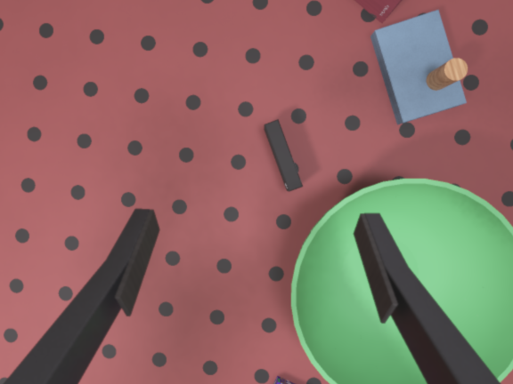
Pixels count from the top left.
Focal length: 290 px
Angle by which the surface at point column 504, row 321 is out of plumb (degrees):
20 degrees
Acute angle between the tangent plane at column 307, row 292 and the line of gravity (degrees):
36 degrees
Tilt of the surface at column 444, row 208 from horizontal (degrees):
59 degrees
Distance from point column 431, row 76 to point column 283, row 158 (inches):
5 inches
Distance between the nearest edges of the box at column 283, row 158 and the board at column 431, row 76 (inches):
3 inches
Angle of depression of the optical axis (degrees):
87 degrees
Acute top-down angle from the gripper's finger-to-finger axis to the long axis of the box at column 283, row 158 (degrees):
69 degrees
